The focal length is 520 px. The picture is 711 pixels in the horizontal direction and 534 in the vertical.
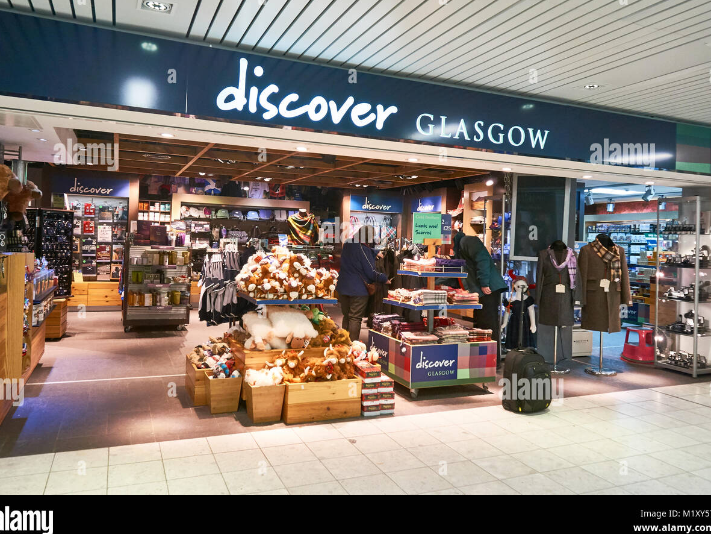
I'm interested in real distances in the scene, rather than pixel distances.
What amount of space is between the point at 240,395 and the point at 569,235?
17.4 feet

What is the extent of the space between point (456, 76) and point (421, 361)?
2956 mm

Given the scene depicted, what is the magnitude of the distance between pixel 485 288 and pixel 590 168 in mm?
1866

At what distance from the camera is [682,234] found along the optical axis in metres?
7.43

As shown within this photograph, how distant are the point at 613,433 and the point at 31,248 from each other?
8.48m

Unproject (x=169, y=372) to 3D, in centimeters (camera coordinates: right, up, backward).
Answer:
(-231, -131, -650)

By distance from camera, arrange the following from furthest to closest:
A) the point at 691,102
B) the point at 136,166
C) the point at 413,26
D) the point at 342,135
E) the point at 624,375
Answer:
the point at 136,166, the point at 624,375, the point at 691,102, the point at 342,135, the point at 413,26

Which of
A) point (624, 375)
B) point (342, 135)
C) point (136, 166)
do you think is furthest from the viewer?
point (136, 166)

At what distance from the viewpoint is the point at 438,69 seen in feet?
15.5

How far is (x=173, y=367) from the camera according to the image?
675 centimetres

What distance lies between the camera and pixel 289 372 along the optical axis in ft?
16.3

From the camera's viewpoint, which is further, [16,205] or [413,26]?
[16,205]

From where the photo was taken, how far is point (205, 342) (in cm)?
839

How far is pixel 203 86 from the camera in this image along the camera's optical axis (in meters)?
4.14

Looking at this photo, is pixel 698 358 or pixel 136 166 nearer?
pixel 698 358

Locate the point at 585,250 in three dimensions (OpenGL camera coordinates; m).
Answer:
(3.29, 0.24, -7.49)

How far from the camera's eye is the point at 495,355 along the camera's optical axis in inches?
243

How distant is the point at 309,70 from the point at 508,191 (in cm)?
444

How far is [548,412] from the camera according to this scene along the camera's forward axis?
542cm

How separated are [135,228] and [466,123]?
655cm

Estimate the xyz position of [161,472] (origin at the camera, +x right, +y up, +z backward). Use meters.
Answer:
(-1.37, -1.44, -3.68)

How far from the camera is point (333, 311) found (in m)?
12.3

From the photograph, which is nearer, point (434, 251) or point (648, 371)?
point (648, 371)
